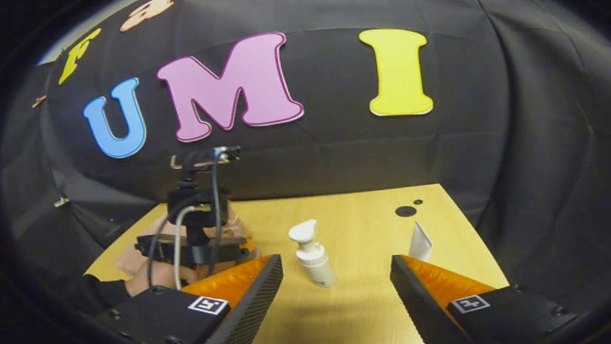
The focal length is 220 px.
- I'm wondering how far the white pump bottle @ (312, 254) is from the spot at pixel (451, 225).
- Approximately 34.1 cm
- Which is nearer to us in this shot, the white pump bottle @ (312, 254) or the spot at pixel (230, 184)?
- The white pump bottle @ (312, 254)
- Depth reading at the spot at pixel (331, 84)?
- Approximately 44.3 cm
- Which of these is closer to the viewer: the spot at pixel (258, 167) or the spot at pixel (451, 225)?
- The spot at pixel (451, 225)
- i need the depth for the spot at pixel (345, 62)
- Approximately 40.6 cm
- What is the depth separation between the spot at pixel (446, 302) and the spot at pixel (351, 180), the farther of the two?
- Approximately 53.1 cm
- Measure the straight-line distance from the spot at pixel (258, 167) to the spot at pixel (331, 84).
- Approximately 31.5 cm
